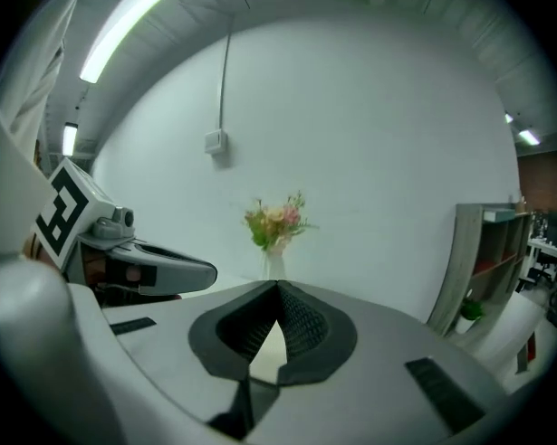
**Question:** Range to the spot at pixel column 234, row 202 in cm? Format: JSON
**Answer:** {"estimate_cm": 52.7}

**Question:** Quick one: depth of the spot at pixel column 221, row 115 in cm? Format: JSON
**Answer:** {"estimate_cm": 48.2}

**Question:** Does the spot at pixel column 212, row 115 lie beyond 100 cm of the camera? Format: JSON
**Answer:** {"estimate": false}

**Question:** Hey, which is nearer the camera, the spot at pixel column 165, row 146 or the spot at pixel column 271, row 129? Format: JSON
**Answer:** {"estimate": "spot at pixel column 271, row 129"}

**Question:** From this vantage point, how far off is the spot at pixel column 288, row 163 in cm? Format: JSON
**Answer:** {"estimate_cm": 45.4}

